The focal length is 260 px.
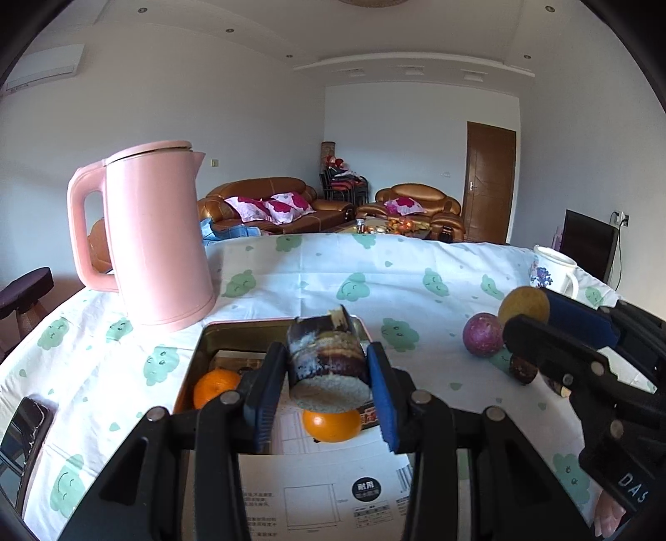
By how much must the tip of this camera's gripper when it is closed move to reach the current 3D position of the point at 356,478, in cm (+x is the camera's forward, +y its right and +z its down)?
(0.2, 2.1, 9.4)

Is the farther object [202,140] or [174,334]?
[202,140]

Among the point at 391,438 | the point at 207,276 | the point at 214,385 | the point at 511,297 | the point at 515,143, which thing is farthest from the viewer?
the point at 515,143

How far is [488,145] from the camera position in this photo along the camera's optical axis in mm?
3065

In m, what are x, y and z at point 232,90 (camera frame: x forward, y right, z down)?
(2.276, -1.140, -2.376)

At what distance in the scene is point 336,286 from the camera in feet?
1.281

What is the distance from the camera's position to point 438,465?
0.155ft

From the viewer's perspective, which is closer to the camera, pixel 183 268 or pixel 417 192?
pixel 183 268

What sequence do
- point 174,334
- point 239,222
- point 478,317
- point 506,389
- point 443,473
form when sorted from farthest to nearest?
point 239,222, point 174,334, point 478,317, point 506,389, point 443,473

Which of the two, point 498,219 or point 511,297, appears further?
point 498,219

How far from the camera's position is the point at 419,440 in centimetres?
6.1

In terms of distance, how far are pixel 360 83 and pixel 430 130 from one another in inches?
61.69

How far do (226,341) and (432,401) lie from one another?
0.208 meters

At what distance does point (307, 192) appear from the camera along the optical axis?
3594 millimetres

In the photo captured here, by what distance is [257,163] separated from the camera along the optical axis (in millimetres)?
3036

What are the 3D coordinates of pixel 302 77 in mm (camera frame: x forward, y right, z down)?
(3240, -391, -3505)

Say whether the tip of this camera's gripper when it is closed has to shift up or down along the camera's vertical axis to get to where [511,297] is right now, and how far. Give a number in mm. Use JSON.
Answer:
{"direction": "up", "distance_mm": 29}

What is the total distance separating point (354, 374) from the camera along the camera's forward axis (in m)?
0.099

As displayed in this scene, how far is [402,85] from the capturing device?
3.264 metres

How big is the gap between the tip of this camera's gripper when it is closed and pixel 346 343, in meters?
0.024

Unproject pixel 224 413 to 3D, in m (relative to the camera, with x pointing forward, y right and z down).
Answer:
(0.068, -0.032, 0.040)

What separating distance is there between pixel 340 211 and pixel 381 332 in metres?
3.196

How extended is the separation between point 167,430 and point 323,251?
381 millimetres

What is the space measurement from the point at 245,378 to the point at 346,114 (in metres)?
4.948

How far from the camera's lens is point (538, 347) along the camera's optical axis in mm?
74

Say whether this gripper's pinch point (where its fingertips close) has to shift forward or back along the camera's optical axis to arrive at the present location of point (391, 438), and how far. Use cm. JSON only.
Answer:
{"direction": "back", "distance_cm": 6.2}

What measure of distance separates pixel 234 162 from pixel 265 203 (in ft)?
2.553
